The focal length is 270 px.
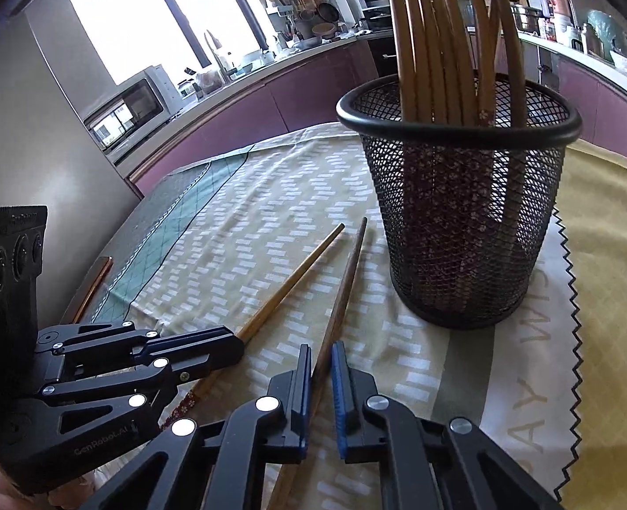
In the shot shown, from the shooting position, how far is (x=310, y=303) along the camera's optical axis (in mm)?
155

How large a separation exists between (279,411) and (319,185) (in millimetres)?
201

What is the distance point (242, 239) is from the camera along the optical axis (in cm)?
22.5

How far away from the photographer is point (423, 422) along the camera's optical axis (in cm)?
6.7

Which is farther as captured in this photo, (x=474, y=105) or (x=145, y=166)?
(x=145, y=166)

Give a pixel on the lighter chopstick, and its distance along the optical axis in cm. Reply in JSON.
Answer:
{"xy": [299, 271], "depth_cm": 17.1}

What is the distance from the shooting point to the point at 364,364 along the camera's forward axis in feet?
0.394

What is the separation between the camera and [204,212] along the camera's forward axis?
0.963 feet

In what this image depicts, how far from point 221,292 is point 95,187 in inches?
21.16

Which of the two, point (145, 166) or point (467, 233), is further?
point (145, 166)

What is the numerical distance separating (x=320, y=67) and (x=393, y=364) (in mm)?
1738

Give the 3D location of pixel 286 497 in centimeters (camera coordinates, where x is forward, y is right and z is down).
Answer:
(8.4, -1.3, 10.7)

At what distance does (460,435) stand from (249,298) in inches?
5.87

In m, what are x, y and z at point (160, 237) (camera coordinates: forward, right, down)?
(0.304, -0.193, -0.027)

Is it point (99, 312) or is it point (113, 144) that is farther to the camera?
point (113, 144)

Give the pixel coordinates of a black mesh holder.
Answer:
(461,227)

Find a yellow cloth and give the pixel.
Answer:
[615,290]

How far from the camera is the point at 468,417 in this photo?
0.274 feet

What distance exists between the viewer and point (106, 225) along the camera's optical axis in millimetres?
490

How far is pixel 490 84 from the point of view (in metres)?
0.078
